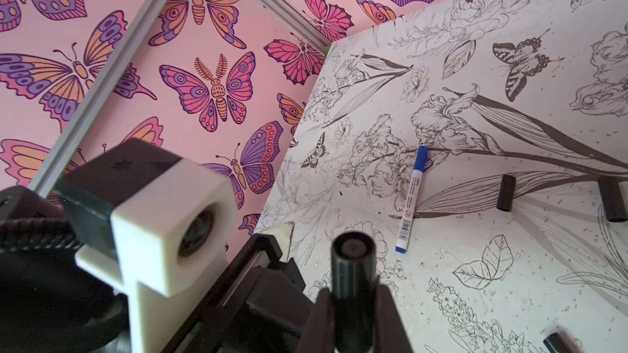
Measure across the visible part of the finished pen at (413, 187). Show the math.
Physical span: about 13.7 cm
Edge pixels: (399, 252), (423, 146)
Span in pixels = sqrt((423 - 399)^2 + (252 - 146)^2) = 109 px
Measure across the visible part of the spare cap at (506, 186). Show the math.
Physical span: about 3.6 cm
Edge pixels: (503, 210), (509, 174)
Span in pixels = sqrt((509 - 503)^2 + (210 - 174)^2) = 36 px
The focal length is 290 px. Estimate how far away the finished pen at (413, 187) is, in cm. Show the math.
Distance from the camera = focal length * physical span / span in pixels = 290 * 13.7 / 109 = 36.4 cm
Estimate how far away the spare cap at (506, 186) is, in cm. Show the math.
Distance from the camera = focal length * physical span / span in pixels = 290 * 3.6 / 36 = 29.0 cm
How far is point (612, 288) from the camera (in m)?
0.227
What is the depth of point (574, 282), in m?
0.244
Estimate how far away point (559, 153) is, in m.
0.293
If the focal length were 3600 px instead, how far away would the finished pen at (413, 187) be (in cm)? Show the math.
Distance from the camera = focal length * physical span / span in pixels = 3600 * 13.7 / 109 = 452.5 cm
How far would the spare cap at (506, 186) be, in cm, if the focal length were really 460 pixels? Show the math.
Distance from the camera = focal length * physical span / span in pixels = 460 * 3.6 / 36 = 46.0 cm
